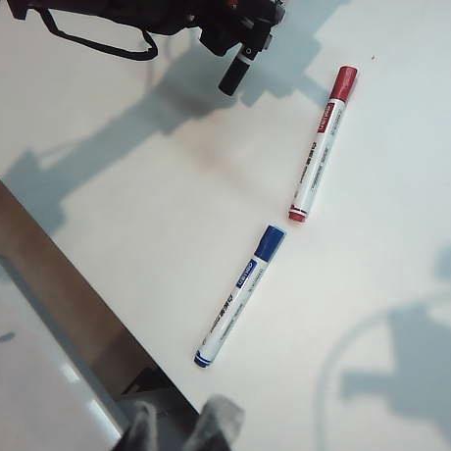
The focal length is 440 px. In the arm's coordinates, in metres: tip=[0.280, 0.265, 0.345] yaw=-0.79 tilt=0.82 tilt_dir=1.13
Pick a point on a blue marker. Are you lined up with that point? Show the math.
Blue marker: at (272, 237)
Going straight down, the gripper lands at: (338, 349)
Offset right in the image ≈ -0.052 m
Offset up in the image ≈ 0.095 m
Image right, in the arm's axes = (cos(yaw), sin(yaw)) = (cos(-0.79), sin(-0.79)) = (0.704, -0.710)
Image up, in the arm's axes = (-sin(yaw), cos(yaw)) = (0.710, 0.704)
Move = offset right × image right + offset up × image up = -0.052 × (0.704, -0.710) + 0.095 × (0.710, 0.704) = (0.031, 0.104) m
Target = tip + move = (0.280, 0.265) + (0.031, 0.104) = (0.311, 0.369) m
Distance to move = √(0.031² + 0.104²) = 0.109 m
Lined up (within 0.02 m)? 0.109 ≥ 0.02, so no
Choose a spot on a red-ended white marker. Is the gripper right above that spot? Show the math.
Red-ended white marker: at (330, 118)
Going straight down, the gripper lands at: (338, 349)
Offset right in the image ≈ 0.002 m
Offset up in the image ≈ 0.199 m
Image right, in the arm's axes = (cos(yaw), sin(yaw)) = (cos(-0.79), sin(-0.79)) = (0.704, -0.710)
Image up, in the arm's axes = (-sin(yaw), cos(yaw)) = (0.710, 0.704)
Move = offset right × image right + offset up × image up = 0.002 × (0.704, -0.710) + 0.199 × (0.710, 0.704) = (0.143, 0.139) m
Target = tip + move = (0.280, 0.265) + (0.143, 0.139) = (0.423, 0.404) m
Distance to move = √(0.143² + 0.139²) = 0.199 m
Lined up (within 0.02 m)? 0.199 ≥ 0.02, so no
